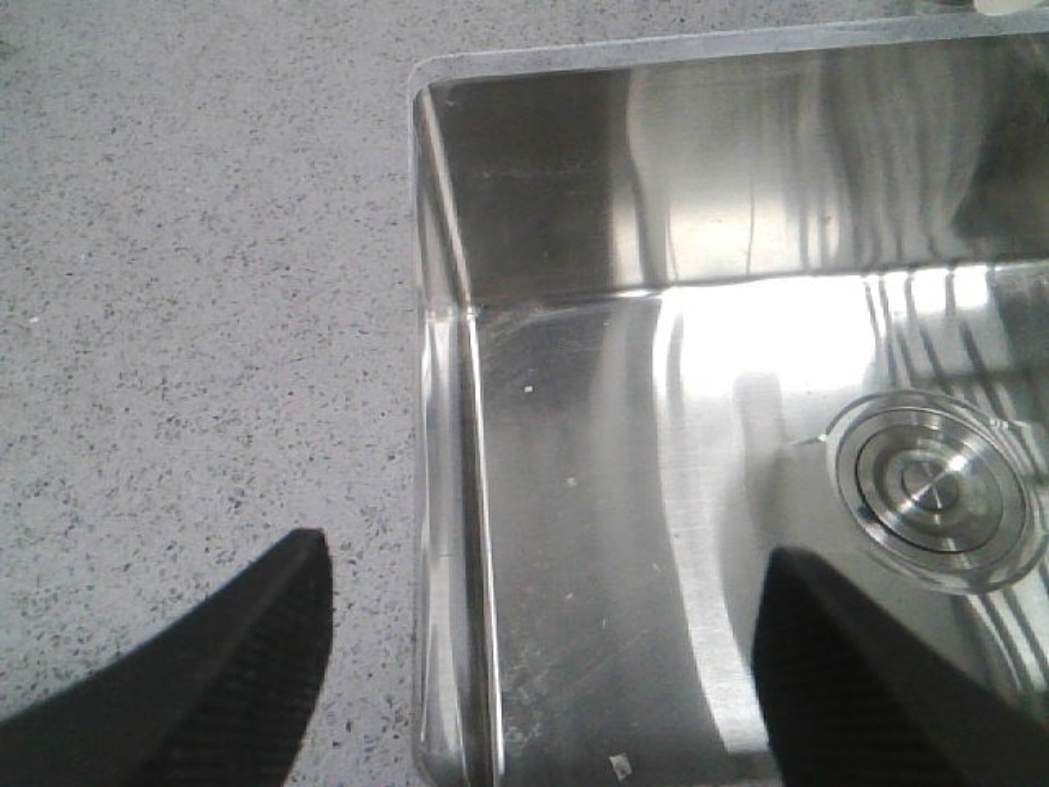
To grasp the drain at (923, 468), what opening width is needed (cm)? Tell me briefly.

The drain at (923, 468): about 11.3cm.

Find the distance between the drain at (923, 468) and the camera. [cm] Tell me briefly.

Maybe 50.4cm.

